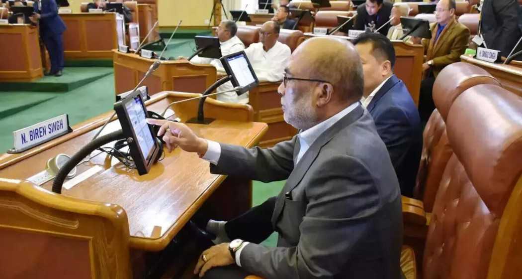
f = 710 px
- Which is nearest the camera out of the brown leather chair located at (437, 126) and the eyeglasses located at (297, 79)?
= eyeglasses
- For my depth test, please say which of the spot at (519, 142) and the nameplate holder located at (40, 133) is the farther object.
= nameplate holder located at (40, 133)
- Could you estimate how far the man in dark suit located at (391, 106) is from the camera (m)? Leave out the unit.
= 2.83
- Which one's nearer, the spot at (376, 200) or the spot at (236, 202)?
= spot at (376, 200)
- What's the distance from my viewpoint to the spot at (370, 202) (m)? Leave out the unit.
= 2.04
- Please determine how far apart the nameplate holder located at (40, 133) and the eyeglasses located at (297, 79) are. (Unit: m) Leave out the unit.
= 1.11
